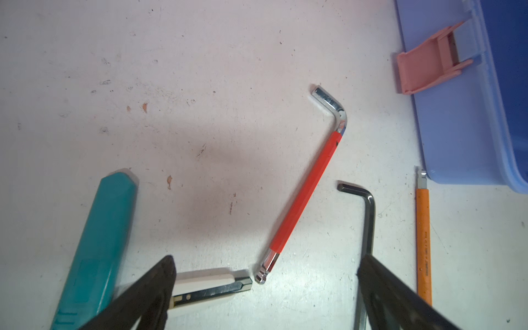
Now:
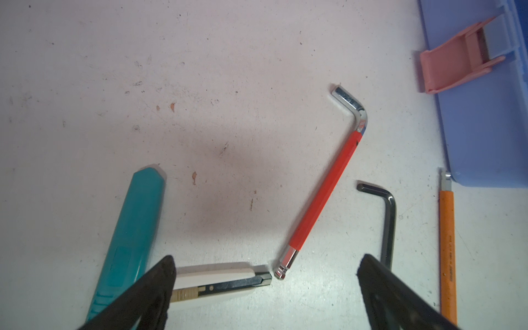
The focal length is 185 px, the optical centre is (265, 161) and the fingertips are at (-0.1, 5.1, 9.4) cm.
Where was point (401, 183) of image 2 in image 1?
[380, 182]
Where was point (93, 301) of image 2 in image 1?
[55, 320]
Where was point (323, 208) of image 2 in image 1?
[304, 209]
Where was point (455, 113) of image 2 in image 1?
[429, 114]
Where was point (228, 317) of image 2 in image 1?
[207, 325]
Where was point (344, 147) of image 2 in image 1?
[324, 148]
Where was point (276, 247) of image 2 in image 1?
[257, 251]
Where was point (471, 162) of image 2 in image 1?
[445, 161]
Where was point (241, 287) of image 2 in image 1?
[221, 294]
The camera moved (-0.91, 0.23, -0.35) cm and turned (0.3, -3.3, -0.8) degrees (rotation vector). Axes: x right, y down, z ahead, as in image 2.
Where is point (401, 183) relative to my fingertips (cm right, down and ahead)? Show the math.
Match in image 1: (380, 182)
Lens distortion: small
Corrected for the turn = (380, 182) rotated by (-0.3, 3.3, 0.8) degrees = (395, 186)
Disparity in x = 395 - 401 = -6 px, too small to triangulate
Estimated depth ≈ 20.5 cm
Right of the camera ≈ 15.1 cm
Down from the camera ≈ 2.2 cm
Offset = (right, down, depth) - fingertips = (15.1, 2.2, 20.5) - (-0.1, 5.1, 9.4) = (15.2, -2.9, 11.1) cm
Would closing now pinch that exact spot? no
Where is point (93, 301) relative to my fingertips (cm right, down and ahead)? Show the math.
Match in image 1: (55, 320)
Lens distortion: small
Corrected for the turn = (55, 320) rotated by (-0.3, 3.3, 0.8) degrees = (75, 309)
Disparity in x = 75 - 93 = -18 px
Pixels from centre = 75 - 265 = -190 px
Depth = (focal length · move right - pixels from centre · move ahead) / disparity = (185 · (-0.91) - (-190) · (-0.35)) / (-18) = (-168.35 - 66.5) / (-18) = -234.85 / (-18) = 13.0 cm
Right of the camera ≈ -12.1 cm
Down from the camera ≈ 9.2 cm
Offset = (right, down, depth) - fingertips = (-12.1, 9.2, 13.0) - (-0.1, 5.1, 9.4) = (-12.0, 4.1, 3.6) cm
Would closing now pinch that exact spot? no
